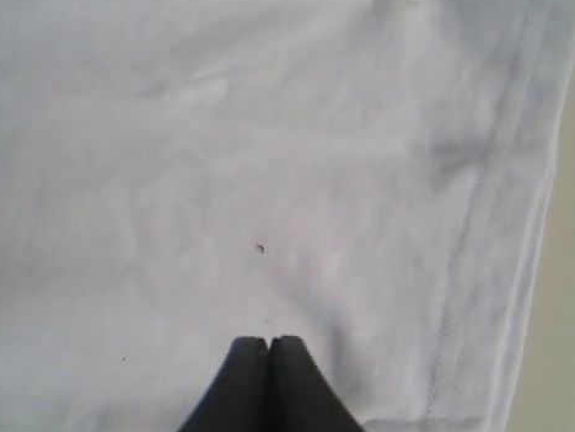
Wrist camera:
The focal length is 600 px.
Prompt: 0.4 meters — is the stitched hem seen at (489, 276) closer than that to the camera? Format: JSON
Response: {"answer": true}

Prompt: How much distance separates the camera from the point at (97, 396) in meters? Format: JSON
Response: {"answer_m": 0.211}

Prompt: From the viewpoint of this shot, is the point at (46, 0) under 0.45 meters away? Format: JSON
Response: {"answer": true}

